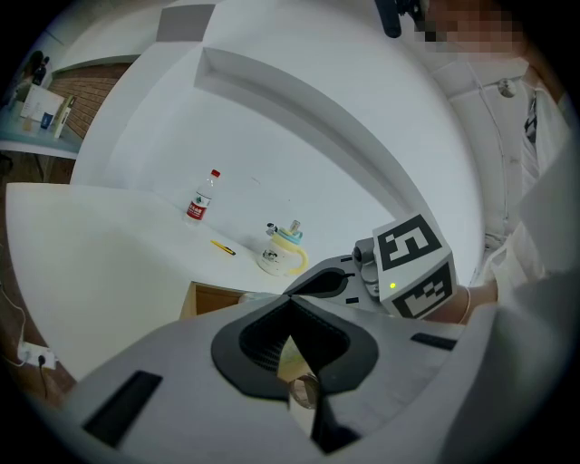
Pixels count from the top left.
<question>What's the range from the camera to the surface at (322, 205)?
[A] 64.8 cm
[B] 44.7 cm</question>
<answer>A</answer>
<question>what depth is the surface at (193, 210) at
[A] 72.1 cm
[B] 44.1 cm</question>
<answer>B</answer>
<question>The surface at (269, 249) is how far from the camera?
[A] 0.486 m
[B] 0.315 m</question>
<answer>A</answer>
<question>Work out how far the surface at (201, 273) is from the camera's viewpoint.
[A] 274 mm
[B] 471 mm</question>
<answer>A</answer>
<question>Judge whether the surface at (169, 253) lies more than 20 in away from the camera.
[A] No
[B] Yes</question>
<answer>A</answer>
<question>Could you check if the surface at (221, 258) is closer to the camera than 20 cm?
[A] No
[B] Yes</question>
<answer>A</answer>
